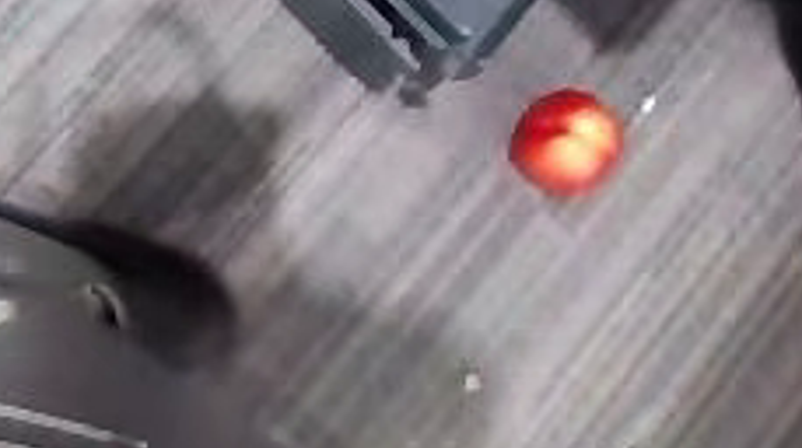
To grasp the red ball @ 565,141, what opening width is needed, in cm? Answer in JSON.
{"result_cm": 5.4}

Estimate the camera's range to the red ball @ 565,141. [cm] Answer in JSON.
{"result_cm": 59.4}

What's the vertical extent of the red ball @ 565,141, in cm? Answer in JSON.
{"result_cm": 4.4}

